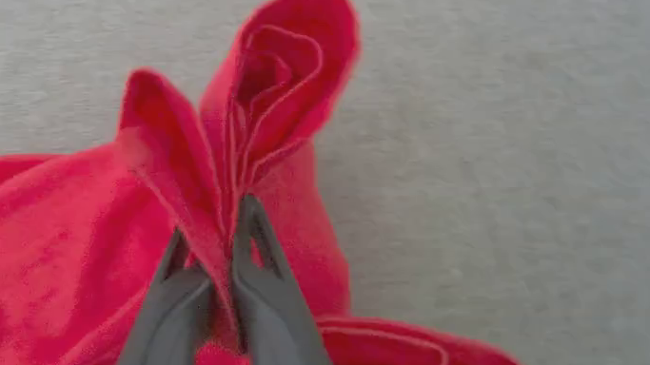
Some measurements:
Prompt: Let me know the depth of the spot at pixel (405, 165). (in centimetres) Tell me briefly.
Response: Somewhere near 18.6 centimeters.

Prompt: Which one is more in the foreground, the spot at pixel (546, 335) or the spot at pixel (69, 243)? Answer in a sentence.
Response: The nearer one is the spot at pixel (69, 243).

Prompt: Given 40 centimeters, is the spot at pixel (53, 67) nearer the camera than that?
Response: Yes.

